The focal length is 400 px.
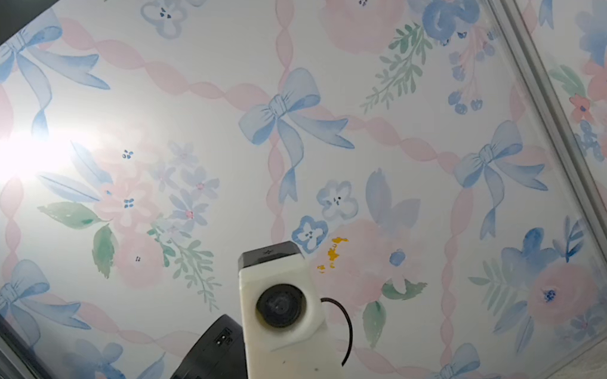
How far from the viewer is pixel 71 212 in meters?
0.698

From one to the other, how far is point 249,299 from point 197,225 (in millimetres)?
546

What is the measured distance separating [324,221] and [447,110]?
283mm

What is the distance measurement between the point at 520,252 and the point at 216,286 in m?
0.572

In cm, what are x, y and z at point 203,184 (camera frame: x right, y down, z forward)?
(-15.7, -0.4, 68.4)

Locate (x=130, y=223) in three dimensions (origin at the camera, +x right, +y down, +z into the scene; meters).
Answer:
(-0.275, 0.055, 0.697)

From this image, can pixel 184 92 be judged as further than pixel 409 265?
No

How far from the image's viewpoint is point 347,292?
0.720 meters

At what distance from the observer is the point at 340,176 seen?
0.691 m

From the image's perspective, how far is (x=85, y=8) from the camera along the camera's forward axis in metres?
0.645

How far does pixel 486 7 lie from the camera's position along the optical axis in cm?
67.2

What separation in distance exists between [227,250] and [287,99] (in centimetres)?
25.6

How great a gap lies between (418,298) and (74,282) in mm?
597

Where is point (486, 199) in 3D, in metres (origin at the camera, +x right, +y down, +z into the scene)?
(0.345, 0.018, 0.713)

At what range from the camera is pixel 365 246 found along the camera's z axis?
2.330ft

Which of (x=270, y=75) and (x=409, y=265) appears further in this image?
(x=409, y=265)

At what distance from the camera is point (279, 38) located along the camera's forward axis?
65.8 cm

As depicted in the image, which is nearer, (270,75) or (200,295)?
(270,75)

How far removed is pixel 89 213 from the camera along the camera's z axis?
0.697m

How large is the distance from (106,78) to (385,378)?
674 millimetres

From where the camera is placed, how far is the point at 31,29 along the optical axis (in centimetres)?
65.3
